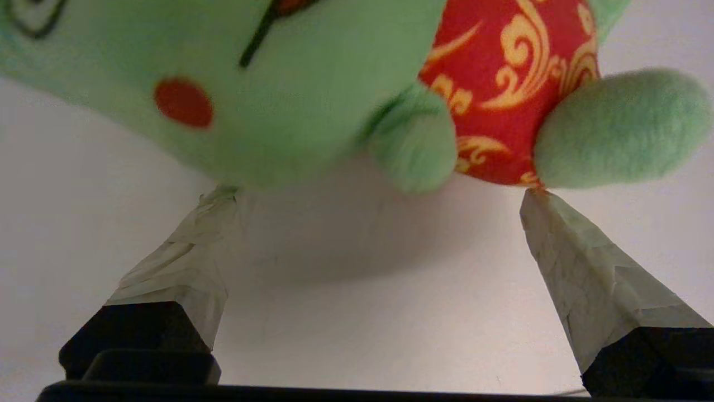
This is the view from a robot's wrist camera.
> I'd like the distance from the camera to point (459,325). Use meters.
Roughly 0.137m from the viewpoint.
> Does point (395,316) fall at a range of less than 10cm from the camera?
no
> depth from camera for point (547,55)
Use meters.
0.100m.
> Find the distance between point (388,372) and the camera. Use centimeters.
Approximately 13.1cm.
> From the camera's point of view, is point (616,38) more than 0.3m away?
no
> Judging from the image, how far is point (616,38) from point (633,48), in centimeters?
Around 0.9cm.
